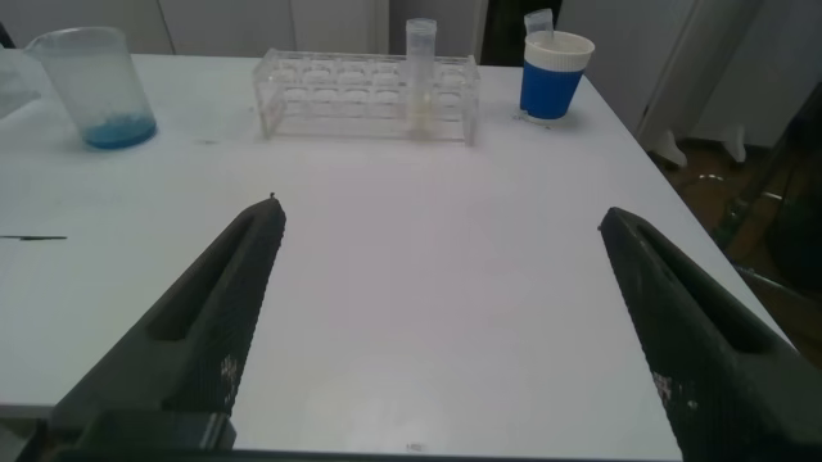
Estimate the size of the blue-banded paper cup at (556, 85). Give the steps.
Real span ≈ 10.4 cm
Edges: (553, 119), (561, 32)
Span in pixels = √((561 - 553)² + (119 - 32)²) = 87 px
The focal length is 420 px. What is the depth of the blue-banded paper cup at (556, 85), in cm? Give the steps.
Depth = focal length × real span / span in pixels = 420 × 10.4 / 87 = 50.2 cm
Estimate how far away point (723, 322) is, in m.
0.083
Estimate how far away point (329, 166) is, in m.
0.434
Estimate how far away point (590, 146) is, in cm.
47.8
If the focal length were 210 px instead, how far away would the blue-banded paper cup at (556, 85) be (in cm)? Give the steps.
Depth = focal length × real span / span in pixels = 210 × 10.4 / 87 = 25.1 cm
